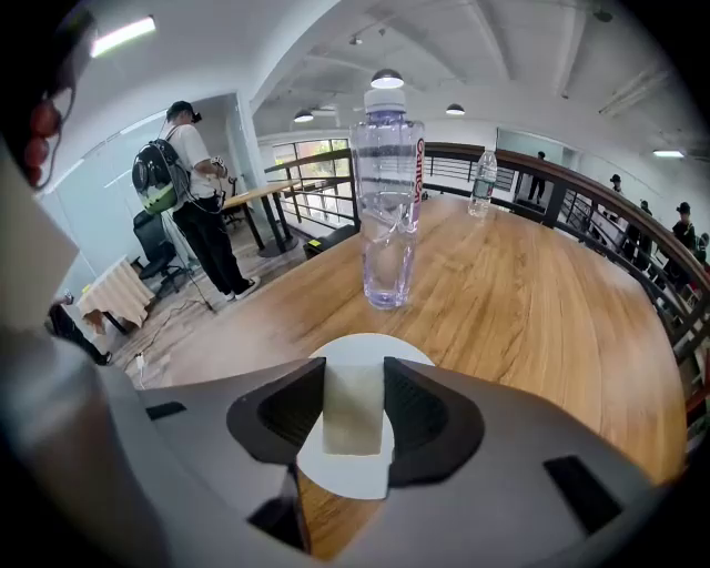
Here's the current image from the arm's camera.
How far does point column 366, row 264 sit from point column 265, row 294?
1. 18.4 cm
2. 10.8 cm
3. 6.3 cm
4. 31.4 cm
1.
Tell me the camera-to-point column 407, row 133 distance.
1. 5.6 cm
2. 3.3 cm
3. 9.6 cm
3.
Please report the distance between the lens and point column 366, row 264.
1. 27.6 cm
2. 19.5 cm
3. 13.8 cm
2.
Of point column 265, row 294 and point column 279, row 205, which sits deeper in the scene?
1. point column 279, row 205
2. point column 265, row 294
1.
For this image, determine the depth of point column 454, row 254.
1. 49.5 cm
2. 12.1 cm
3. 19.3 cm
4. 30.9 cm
4.
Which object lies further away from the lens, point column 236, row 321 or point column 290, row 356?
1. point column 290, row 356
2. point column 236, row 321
2.
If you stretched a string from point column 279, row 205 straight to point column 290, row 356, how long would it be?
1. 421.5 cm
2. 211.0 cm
2.
